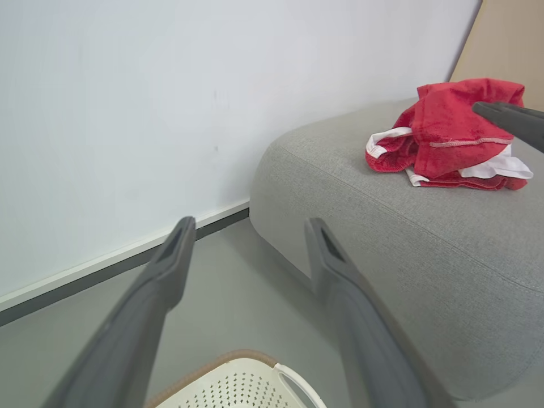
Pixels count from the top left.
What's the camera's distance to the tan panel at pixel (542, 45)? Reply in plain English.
In camera coordinates, the tan panel at pixel (542, 45) has a depth of 87.4 cm.

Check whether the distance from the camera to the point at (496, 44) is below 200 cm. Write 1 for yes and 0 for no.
1

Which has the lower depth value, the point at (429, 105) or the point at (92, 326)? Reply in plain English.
Of the point at (429, 105) and the point at (92, 326), the shallower in depth is the point at (429, 105).

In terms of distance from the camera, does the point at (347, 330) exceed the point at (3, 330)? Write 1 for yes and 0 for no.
0

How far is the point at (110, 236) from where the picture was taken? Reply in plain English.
The point at (110, 236) has a depth from the camera of 56.0 cm.

